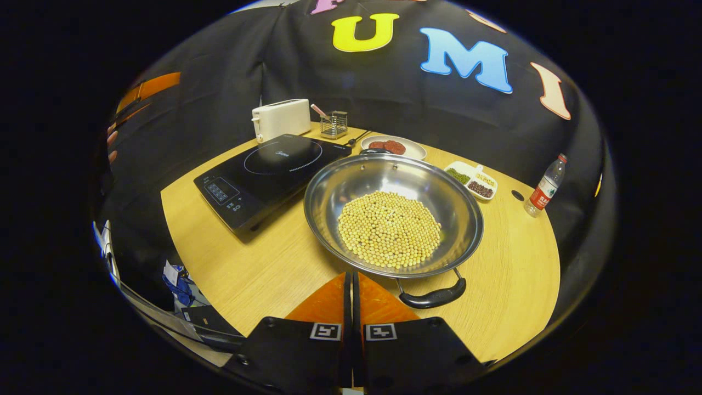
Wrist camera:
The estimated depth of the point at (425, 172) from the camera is 32.0 centimeters.
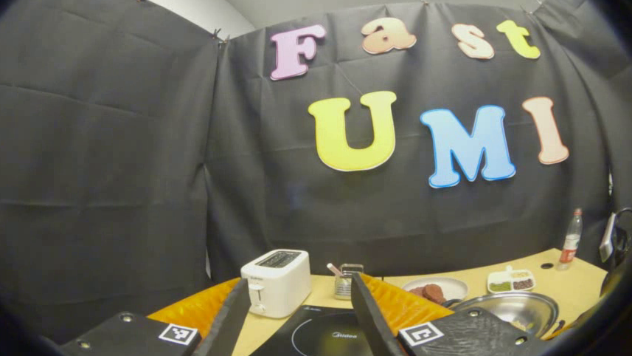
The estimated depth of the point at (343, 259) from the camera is 88.0 centimeters.
